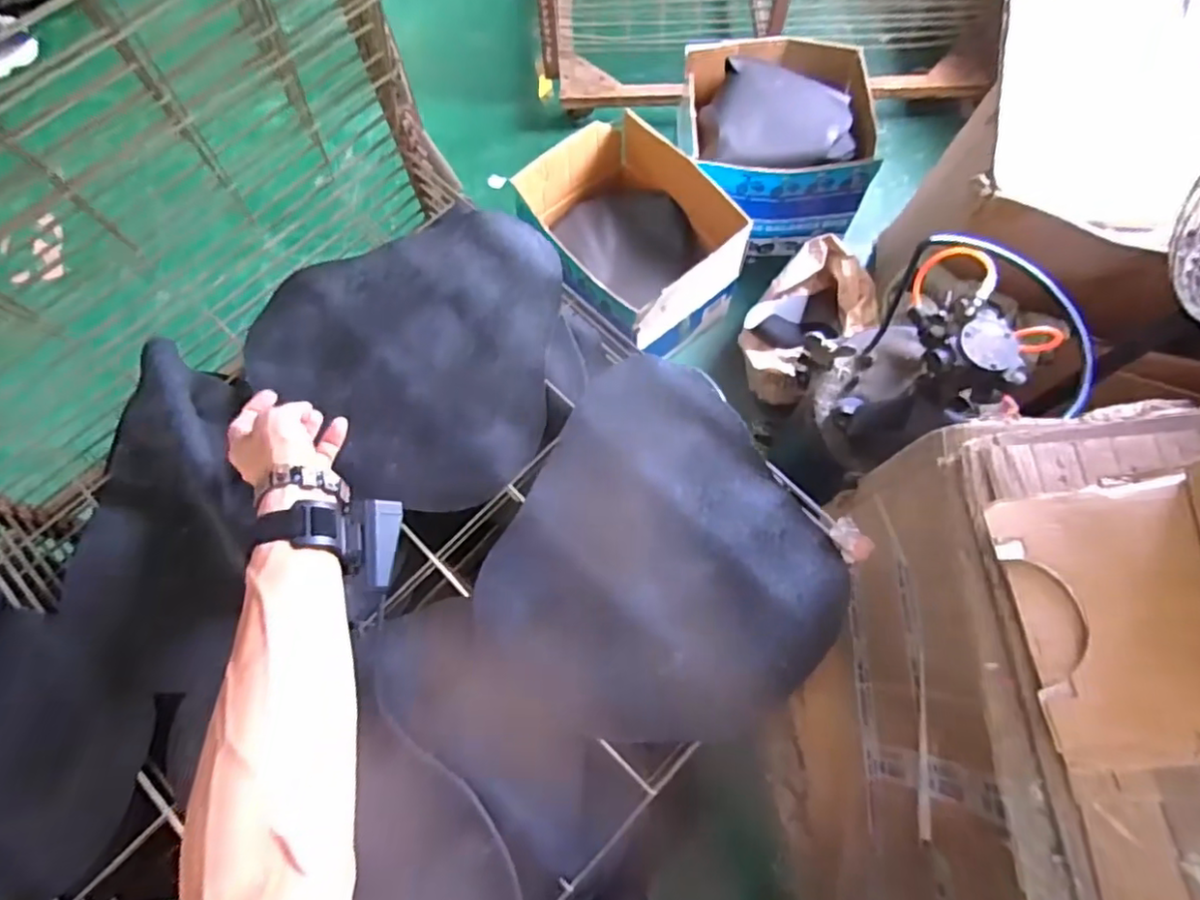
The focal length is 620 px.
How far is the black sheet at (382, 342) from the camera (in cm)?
66.7
